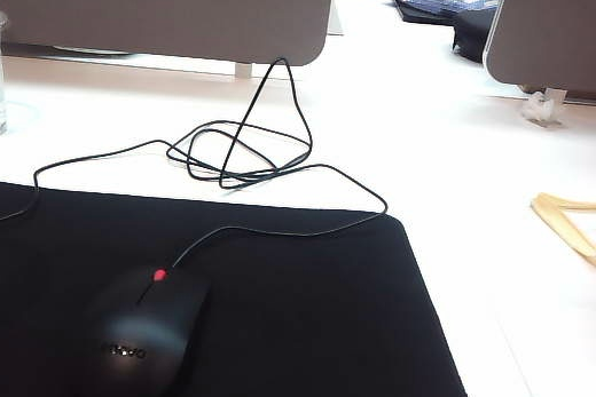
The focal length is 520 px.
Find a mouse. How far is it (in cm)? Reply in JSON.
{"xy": [131, 342], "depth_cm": 24.9}
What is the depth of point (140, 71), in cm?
69.7
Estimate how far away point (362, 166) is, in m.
0.493
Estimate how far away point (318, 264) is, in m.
0.355
